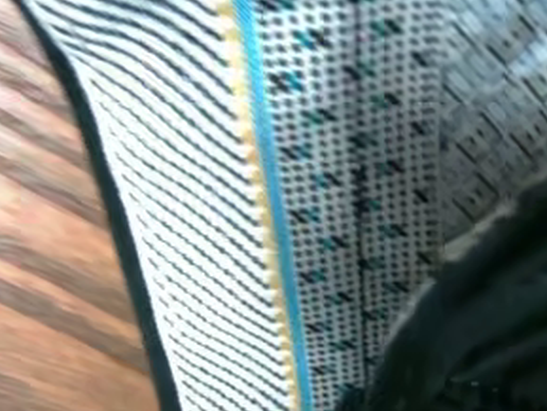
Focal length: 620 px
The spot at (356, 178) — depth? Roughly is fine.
9 cm
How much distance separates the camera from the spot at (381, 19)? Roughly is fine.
8 cm
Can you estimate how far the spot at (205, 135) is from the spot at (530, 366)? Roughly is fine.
7 cm
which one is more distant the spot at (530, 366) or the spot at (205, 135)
the spot at (530, 366)
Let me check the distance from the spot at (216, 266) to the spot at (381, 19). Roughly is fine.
4 cm
